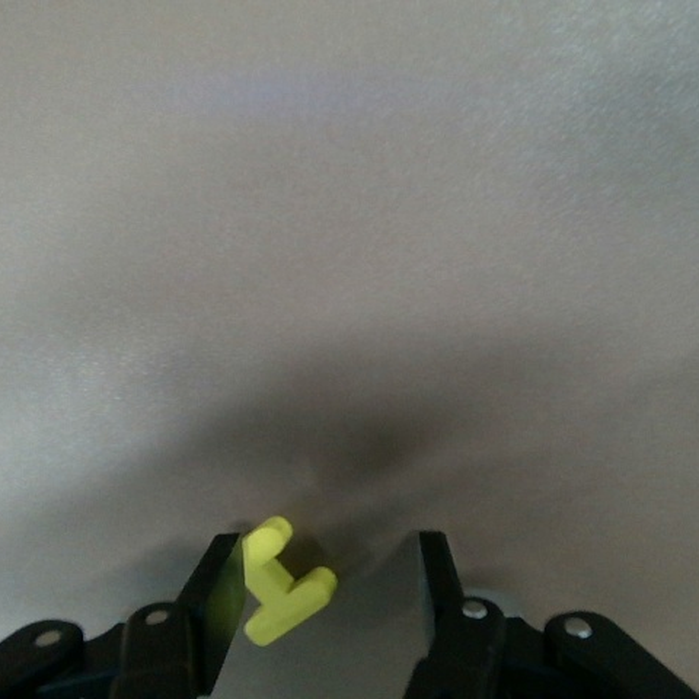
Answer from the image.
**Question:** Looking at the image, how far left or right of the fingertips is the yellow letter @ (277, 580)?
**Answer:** 1.5cm to the left.

